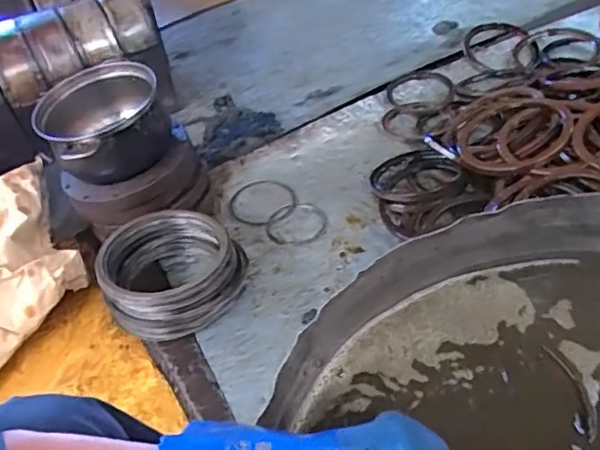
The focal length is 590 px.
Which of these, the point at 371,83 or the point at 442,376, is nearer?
the point at 442,376

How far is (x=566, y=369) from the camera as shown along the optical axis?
534mm

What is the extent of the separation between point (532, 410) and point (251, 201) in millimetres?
770

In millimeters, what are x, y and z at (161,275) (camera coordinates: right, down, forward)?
(-244, 89, 1047)

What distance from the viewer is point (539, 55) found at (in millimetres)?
1478

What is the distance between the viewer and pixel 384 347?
22.48 inches

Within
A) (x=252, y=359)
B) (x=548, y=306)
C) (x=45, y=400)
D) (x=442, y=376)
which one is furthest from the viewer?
(x=252, y=359)

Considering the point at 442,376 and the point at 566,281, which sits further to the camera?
the point at 566,281

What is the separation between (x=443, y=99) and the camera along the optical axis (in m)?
1.369

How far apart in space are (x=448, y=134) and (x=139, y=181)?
0.622 meters

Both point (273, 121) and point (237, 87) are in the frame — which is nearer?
point (273, 121)

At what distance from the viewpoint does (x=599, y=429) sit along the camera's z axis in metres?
0.492

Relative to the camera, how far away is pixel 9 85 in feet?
4.331

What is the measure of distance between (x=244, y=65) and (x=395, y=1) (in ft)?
1.930

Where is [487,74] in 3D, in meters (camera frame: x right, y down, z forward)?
(0.455, -0.365, 1.443)

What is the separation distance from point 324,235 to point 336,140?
276 millimetres

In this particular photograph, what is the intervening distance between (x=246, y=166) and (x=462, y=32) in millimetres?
833

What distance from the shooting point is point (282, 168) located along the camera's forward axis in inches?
48.54

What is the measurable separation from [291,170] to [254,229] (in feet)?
0.603

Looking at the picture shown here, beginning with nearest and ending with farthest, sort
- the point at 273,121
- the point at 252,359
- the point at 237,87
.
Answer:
the point at 252,359, the point at 273,121, the point at 237,87

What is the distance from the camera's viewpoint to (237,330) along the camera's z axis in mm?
950

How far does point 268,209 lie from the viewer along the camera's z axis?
1148mm

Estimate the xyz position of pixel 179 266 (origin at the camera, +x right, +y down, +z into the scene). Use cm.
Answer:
(-21.5, 7.4, 105.9)
